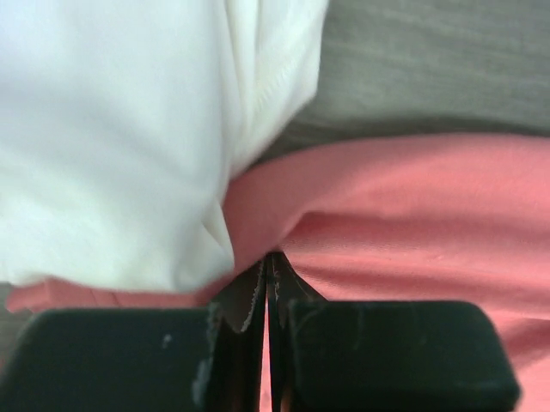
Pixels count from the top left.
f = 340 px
The point at (154, 145) nearer to the lens than the point at (318, 154)?
Answer: Yes.
Tell me the distance between the camera and the point at (21, 158). Reply in plain English.
Answer: 3.1 inches, roughly.
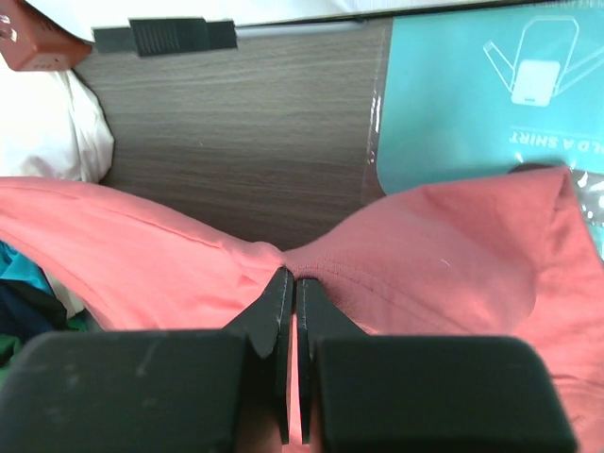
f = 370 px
The point at (514, 209) nearer to the lens than the point at (548, 325)?
Answer: Yes.
Tell me the distance between the camera and the point at (369, 56). Reply in plain English.
Answer: 9.5 inches, roughly.
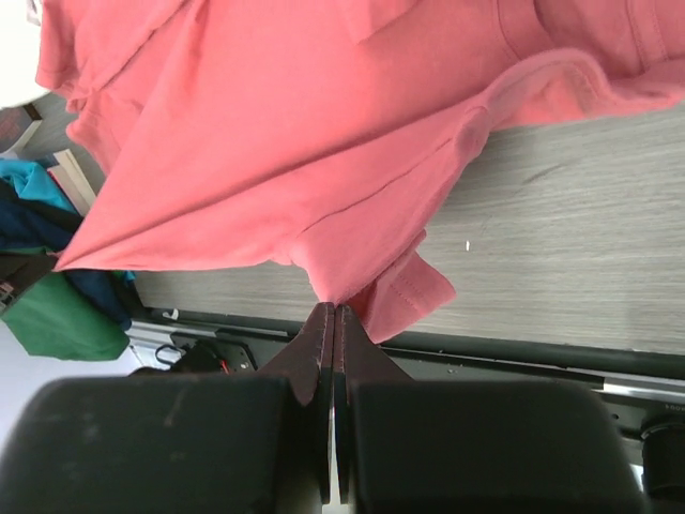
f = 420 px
The point at (549, 218) nearer to the lens than the point at (86, 138)?
Answer: Yes.
Tell me the distance between the camera and the point at (653, 115). Reply in plain English.
Answer: 9.4 inches, roughly.
